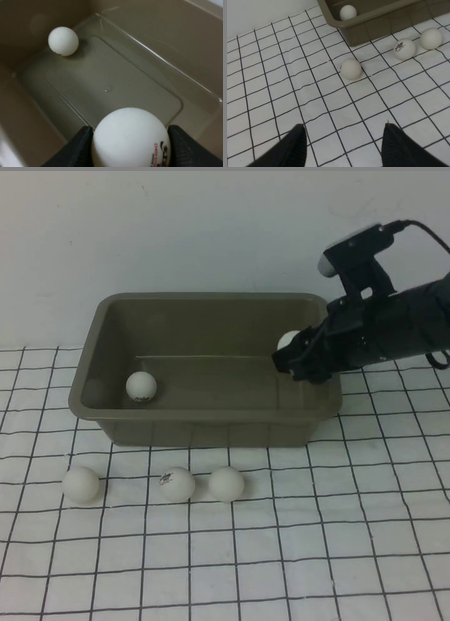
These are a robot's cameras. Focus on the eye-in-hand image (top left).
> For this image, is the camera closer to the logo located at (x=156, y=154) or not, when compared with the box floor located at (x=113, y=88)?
Yes
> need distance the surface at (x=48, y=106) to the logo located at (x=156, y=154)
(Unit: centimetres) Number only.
20.9
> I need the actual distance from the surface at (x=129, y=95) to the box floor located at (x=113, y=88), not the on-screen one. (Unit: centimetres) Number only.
2.4
